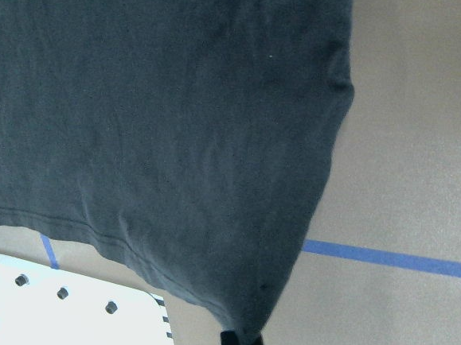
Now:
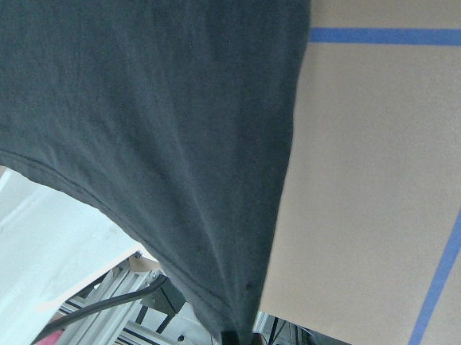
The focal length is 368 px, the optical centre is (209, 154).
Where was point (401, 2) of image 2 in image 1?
[433, 235]
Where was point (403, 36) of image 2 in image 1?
[436, 265]
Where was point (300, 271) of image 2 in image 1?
out of view
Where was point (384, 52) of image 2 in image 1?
[415, 276]
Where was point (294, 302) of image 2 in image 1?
out of view
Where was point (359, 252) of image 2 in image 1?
out of view
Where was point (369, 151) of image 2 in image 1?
out of view
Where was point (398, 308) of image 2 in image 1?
out of view
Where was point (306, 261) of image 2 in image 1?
out of view
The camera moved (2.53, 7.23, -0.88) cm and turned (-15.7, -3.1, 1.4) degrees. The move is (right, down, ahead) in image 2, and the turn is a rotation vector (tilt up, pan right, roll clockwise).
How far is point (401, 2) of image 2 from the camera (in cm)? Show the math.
Same point in image 1: (433, 235)
Lens distortion: small
With the camera's turn undone = (433, 235) rotated by (15.7, 3.1, -1.4) degrees = (457, 128)
Parallax in y = 128 - 2 = 126 px
Pixels from centre = 128 - 154 = -26 px
Depth = (focal length × move down - pixels from centre × move ahead) / parallax = (368 × 7.23 - (-26) × (-0.88)) / 126 = (2660.64 - 22.88) / 126 = 2637.76 / 126 = 20.9 cm
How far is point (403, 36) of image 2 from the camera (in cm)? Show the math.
Same point in image 1: (436, 265)
Lens distortion: small
With the camera's turn undone = (436, 265) rotated by (15.7, 3.1, -1.4) degrees = (456, 157)
Parallax in y = 157 - 36 = 121 px
Pixels from centre = 157 - 154 = 3 px
Depth = (focal length × move down - pixels from centre × move ahead) / parallax = (368 × 7.23 - 3 × (-0.88)) / 121 = (2660.64 - (-2.64)) / 121 = 2663.28 / 121 = 22.0 cm
